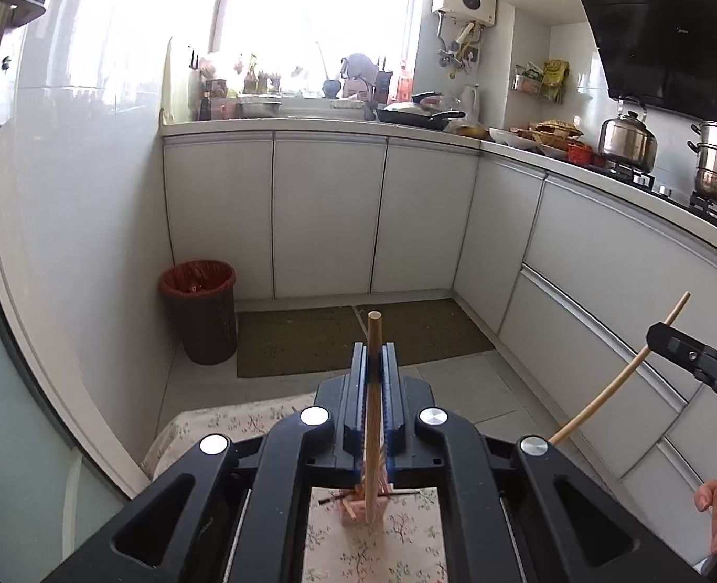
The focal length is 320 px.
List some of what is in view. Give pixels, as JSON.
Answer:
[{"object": "wooden chopstick", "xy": [374, 335]}, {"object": "pink holder", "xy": [358, 510]}, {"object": "floral cloth", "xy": [376, 560]}, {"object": "paler chopstick", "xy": [613, 386]}]

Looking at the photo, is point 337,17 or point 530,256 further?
point 337,17

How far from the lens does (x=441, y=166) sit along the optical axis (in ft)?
3.83

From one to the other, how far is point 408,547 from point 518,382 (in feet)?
2.86

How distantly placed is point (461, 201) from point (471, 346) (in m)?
0.60

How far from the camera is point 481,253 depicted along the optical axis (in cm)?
124.7

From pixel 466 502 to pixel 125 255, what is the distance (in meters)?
0.91

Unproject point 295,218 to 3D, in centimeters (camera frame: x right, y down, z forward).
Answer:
(-23.1, -26.4, 114.6)

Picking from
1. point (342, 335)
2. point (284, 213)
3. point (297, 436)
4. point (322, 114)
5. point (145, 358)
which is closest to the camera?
point (297, 436)

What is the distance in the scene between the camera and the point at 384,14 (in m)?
1.30

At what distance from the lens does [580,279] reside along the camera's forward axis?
76.9cm

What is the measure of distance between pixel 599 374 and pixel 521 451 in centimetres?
92.3

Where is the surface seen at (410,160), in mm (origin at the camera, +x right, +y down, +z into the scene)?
(191, -490, 1131)

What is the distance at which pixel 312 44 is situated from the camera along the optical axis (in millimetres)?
1328

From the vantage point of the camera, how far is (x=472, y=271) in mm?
1329

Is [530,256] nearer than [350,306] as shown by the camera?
Yes

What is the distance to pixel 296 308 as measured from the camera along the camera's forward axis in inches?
54.23

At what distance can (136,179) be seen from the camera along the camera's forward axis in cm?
71.7
